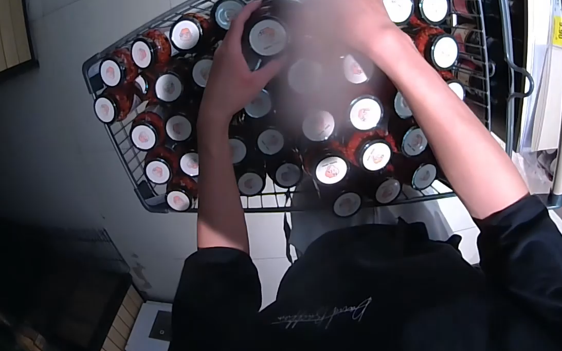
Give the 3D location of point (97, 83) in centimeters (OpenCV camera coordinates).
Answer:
(-38.3, -16.7, 55.4)

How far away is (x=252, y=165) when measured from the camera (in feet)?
1.993

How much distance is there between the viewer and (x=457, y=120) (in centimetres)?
26.9

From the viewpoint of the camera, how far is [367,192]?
0.500 meters

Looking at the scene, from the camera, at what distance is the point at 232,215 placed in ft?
1.408

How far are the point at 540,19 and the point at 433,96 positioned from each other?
0.396 metres

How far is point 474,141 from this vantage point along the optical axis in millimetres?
265

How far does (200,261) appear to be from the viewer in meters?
0.414

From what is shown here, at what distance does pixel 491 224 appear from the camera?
0.271 metres

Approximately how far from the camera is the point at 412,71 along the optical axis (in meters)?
0.285

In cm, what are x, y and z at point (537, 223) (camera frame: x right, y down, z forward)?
(24.9, 6.2, 23.9)

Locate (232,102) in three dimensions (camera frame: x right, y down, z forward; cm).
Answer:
(-6.1, -8.8, 38.3)

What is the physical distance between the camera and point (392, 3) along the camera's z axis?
1.188 feet

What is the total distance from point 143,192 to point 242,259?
379 mm
